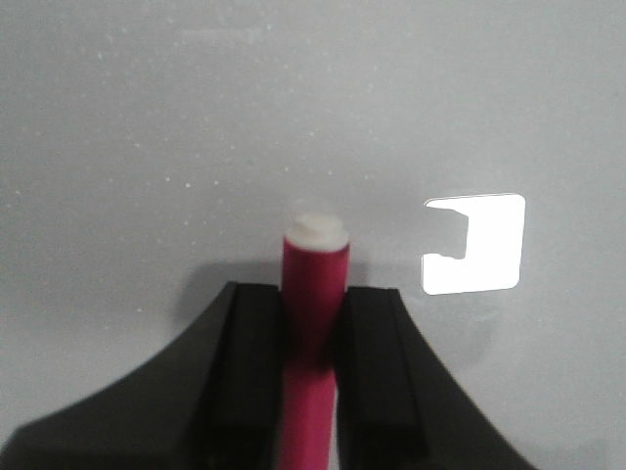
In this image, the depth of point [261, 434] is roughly 0.073 m.
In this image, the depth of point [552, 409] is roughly 0.141 m.
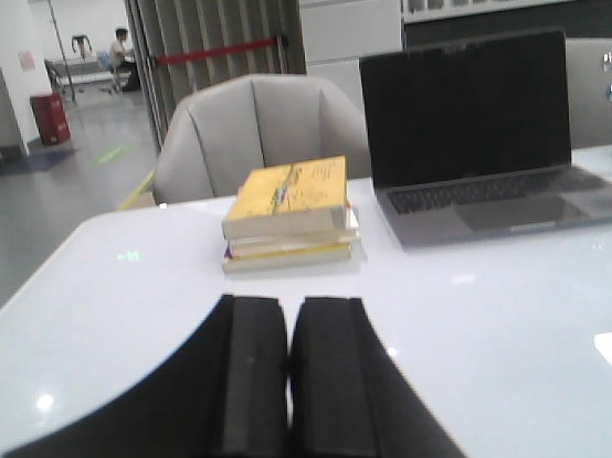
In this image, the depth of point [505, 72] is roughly 0.801 m.
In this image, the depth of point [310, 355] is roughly 0.092 m.
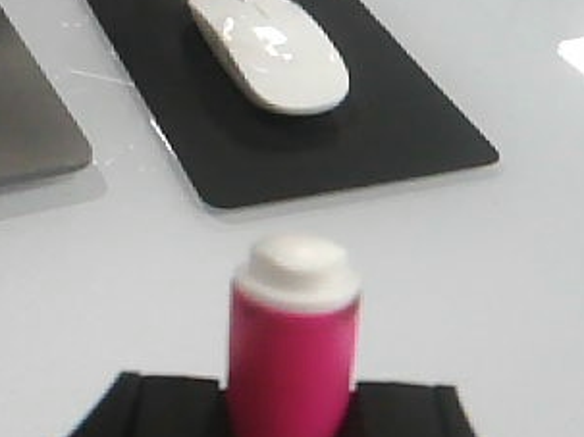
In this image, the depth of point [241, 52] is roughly 0.466 m.
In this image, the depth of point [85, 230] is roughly 0.384 m.
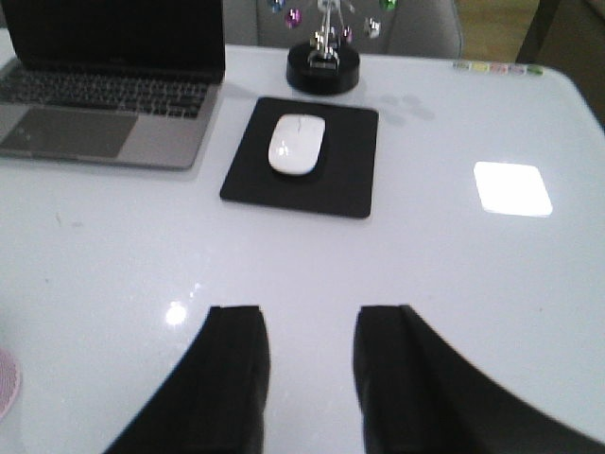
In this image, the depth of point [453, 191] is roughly 0.524 m.
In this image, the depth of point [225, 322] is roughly 0.106 m.
